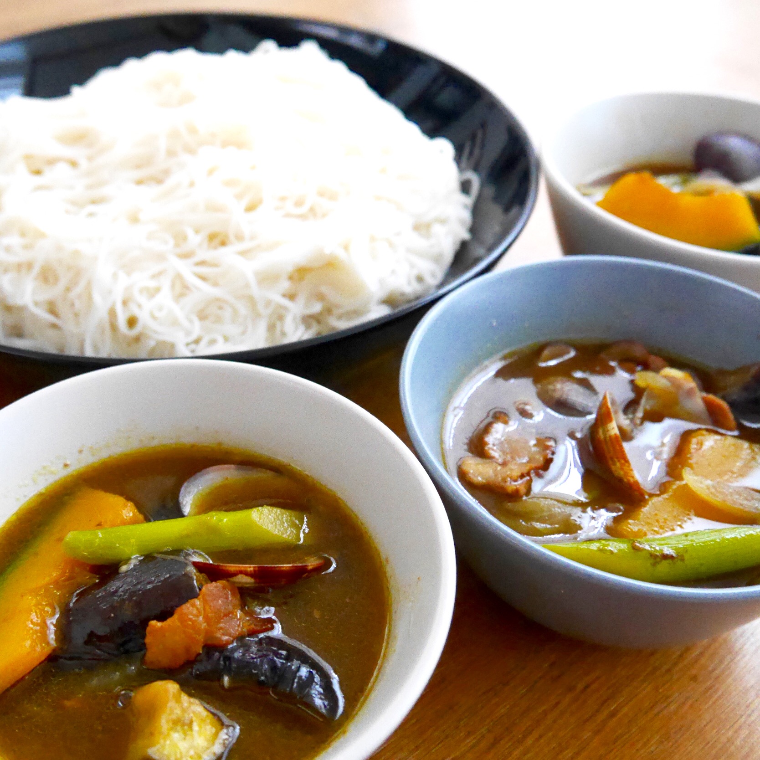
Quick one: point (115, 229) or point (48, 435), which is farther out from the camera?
Point (115, 229)
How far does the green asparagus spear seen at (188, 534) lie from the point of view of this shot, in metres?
0.305m
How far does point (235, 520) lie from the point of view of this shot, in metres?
0.309m
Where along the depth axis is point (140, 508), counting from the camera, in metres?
0.323m
